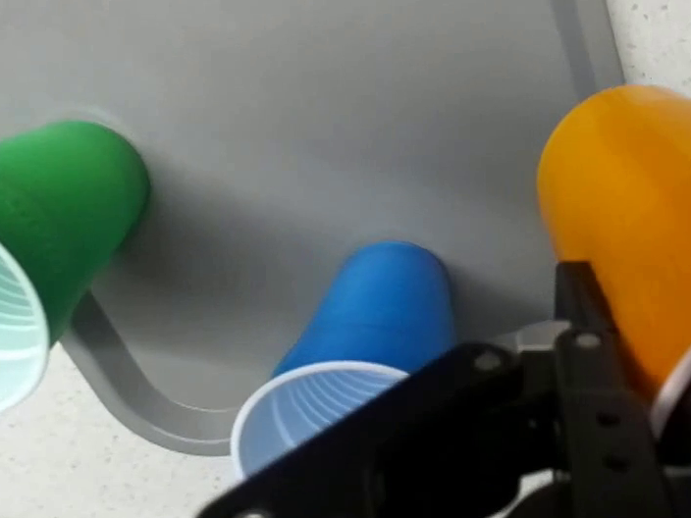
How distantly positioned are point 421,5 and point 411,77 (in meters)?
0.03

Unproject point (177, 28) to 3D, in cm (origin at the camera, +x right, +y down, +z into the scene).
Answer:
(-7.2, -10.0, 32.4)

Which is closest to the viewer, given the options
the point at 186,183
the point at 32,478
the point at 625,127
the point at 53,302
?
the point at 625,127

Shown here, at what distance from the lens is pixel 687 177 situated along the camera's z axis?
13.5cm

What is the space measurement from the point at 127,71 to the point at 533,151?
18.7 centimetres

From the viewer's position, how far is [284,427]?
305 millimetres

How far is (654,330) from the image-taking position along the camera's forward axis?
117 mm

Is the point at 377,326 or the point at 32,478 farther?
the point at 32,478

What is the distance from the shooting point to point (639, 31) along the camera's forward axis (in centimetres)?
29.1

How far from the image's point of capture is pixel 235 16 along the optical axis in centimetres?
31.7

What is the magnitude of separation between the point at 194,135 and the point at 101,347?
13.2cm

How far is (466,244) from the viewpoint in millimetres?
351

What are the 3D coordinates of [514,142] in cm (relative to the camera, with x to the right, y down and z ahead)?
(7.8, -5.4, 32.2)

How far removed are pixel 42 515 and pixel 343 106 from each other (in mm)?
334

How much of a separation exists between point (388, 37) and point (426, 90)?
1.12 inches

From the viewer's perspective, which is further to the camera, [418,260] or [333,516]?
[418,260]

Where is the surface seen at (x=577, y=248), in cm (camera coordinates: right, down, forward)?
(5.6, -0.2, 16.7)

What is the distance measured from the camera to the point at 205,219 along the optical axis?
36.7cm

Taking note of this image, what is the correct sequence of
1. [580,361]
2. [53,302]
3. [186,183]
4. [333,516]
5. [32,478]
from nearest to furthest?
[333,516] → [580,361] → [53,302] → [186,183] → [32,478]

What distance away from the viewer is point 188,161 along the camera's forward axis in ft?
1.16

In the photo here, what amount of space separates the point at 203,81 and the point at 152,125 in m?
0.03

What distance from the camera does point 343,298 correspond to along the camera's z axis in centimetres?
30.8

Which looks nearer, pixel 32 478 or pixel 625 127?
pixel 625 127
